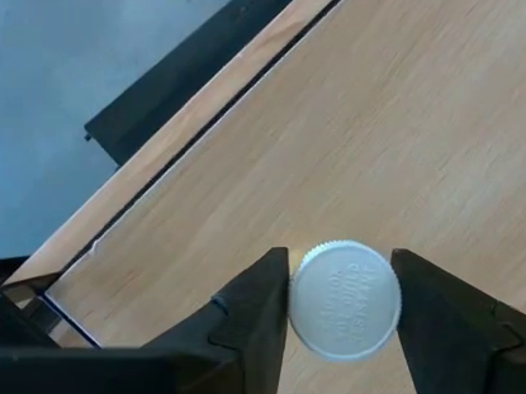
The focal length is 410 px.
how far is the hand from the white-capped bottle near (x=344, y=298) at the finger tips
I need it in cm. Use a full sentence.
The gap from the gripper tips to the white-capped bottle near (x=344, y=298) is around 1.9 cm.
